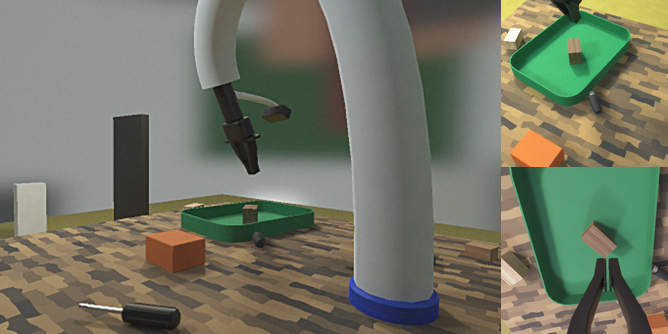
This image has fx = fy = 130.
how far away is the block at 598,239 from the camera in this shot
About 20.5 centimetres
Estimate the real-world distance between the spot at pixel 667,308 and the block at 598,239.
About 26.0 centimetres
Judging from the image, how far is the tray at 581,197 from the plug at 661,273?
About 20.4 centimetres
Which has more distance from the camera: the spot at pixel 666,172 or the plug at 661,273?
The plug at 661,273
